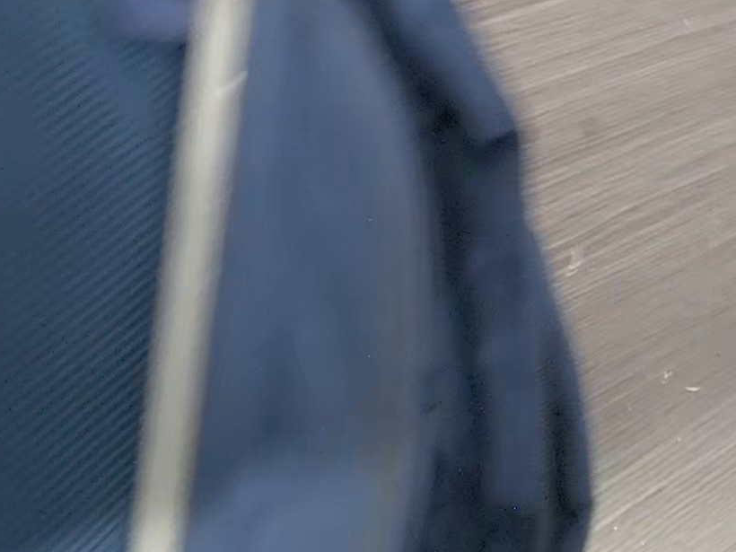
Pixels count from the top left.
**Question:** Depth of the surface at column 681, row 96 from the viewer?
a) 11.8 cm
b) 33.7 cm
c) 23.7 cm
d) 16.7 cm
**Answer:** b)

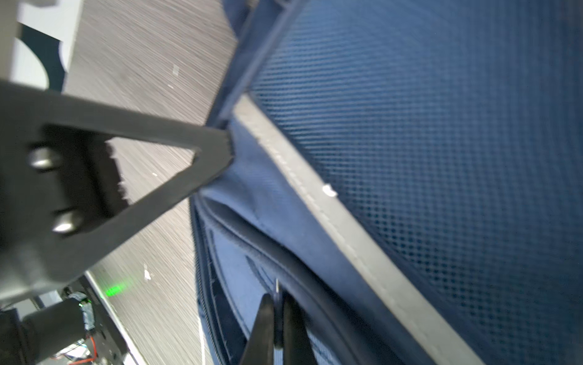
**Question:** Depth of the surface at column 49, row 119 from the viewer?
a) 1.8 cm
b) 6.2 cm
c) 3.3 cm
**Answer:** b)

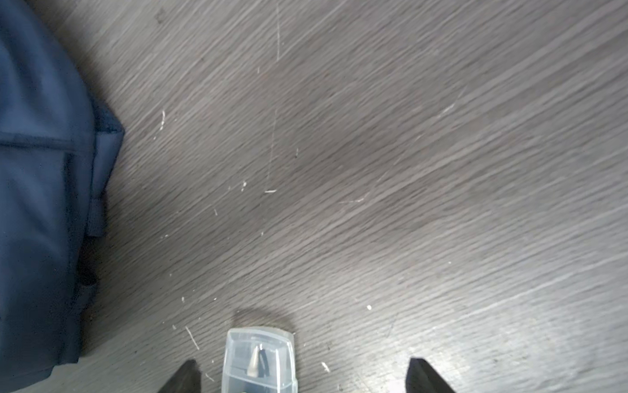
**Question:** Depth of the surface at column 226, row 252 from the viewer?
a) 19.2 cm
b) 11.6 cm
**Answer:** a)

